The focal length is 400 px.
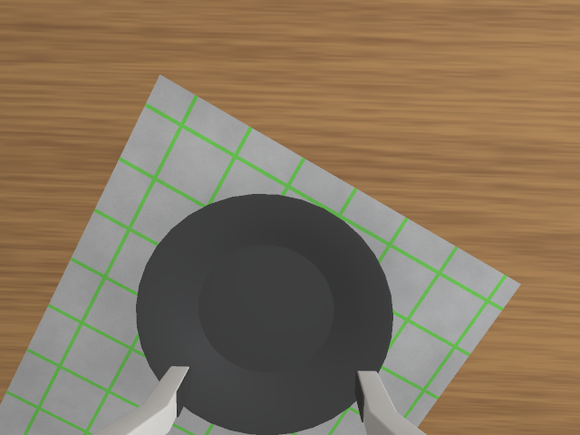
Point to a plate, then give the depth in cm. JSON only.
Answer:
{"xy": [265, 313], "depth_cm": 26.1}

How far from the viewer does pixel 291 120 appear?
242 millimetres

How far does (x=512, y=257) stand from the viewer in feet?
0.835

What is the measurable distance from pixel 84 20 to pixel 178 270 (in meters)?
0.158

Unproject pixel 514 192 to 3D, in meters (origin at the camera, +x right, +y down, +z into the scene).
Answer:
(0.139, -0.015, 0.247)

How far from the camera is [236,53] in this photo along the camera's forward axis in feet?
0.775

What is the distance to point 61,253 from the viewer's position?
0.262m

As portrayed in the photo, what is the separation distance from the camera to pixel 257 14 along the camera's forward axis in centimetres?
23.2

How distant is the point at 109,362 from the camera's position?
0.275m

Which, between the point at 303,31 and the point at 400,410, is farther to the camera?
the point at 400,410

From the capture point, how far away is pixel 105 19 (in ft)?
0.769

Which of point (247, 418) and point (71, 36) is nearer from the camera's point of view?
point (71, 36)

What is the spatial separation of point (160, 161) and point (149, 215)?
3.5cm

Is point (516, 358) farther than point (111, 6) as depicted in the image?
Yes

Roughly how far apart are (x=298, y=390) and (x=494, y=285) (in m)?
0.144

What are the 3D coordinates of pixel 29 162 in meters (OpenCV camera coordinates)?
(-0.164, -0.034, 0.251)

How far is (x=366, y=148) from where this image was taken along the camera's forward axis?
0.244 m

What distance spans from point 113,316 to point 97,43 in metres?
0.173
